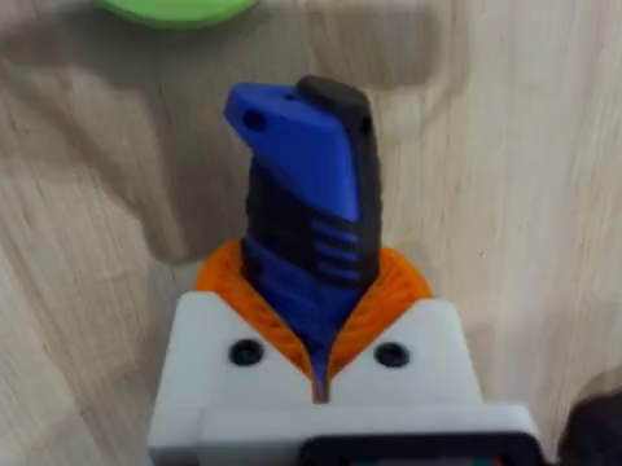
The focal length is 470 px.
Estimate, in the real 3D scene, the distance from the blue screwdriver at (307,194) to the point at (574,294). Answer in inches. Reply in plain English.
They're about 8.9 in apart.

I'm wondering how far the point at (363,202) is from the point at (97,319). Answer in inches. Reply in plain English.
About 5.2 in, straight-line.

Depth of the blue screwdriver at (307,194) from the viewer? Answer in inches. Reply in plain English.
The depth is 5.9 in.

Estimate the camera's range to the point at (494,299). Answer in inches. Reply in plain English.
Maybe 11.0 in.

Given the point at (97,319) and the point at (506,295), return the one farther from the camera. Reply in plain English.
The point at (506,295), by depth.

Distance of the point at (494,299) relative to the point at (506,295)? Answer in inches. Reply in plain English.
roughly 0.3 in

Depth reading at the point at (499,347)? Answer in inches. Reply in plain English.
11.7 in, roughly.

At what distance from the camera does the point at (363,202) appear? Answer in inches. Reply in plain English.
6.8 in, roughly.

